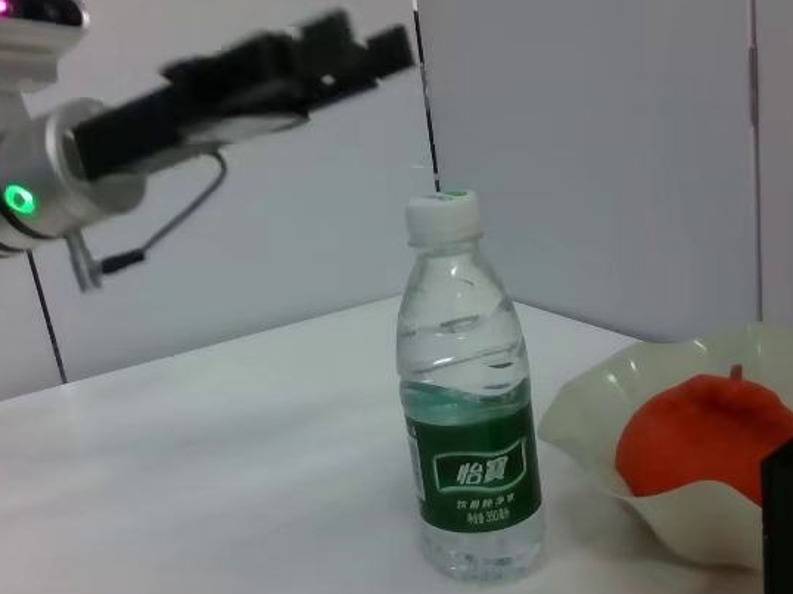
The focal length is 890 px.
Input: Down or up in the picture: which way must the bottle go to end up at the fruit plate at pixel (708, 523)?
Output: down
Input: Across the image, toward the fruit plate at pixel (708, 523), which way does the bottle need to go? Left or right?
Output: right
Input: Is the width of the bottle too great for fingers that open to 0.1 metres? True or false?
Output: False
